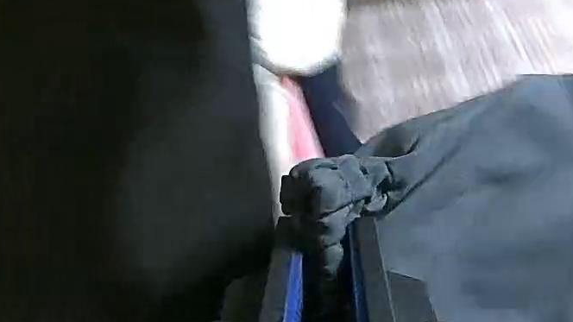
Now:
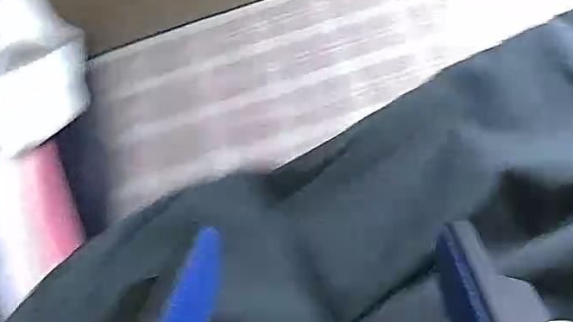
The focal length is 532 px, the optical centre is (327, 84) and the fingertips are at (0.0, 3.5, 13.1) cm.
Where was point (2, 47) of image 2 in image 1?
out of view
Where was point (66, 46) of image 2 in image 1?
out of view
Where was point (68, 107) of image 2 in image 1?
[333, 41]
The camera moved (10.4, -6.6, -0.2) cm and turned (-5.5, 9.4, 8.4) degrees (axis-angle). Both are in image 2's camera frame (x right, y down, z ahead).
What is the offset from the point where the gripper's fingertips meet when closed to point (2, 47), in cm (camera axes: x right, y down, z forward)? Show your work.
Same point in image 1: out of view, so can't triangulate
Estimated depth: about 25.5 cm
Right of the camera: about -18.1 cm
Down from the camera: about -2.1 cm
From the fingertips = (right, down, depth) - fingertips = (-18.1, -2.1, 25.5) - (0.0, 3.5, 13.1) = (-18.1, -5.6, 12.4) cm
Is that point where the fingertips would close? no
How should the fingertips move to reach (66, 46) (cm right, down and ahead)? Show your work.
Same point in image 1: out of view, so can't triangulate
Estimated depth: about 29.2 cm
Right of the camera: about -15.7 cm
Down from the camera: about -2.3 cm
From the fingertips = (right, down, depth) - fingertips = (-15.7, -2.3, 29.2) - (0.0, 3.5, 13.1) = (-15.7, -5.8, 16.1) cm
Is that point where the fingertips would close? no
